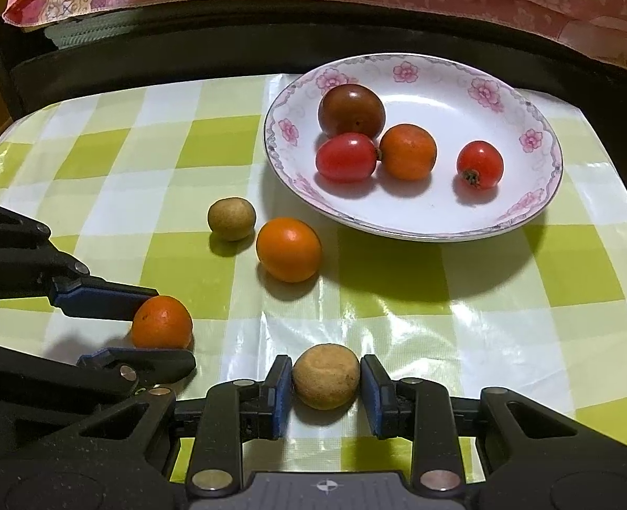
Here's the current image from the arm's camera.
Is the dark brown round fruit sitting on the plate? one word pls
Yes
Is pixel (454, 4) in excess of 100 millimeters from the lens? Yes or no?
Yes
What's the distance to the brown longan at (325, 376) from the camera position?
135 millimeters
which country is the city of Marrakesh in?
Marrakesh is in Morocco.
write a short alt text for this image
Two black grippers hold small round fruits over a checked tablecloth, near a floral plate of more fruit.
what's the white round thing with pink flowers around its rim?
A plate
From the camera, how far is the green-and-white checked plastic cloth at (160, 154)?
265 millimeters
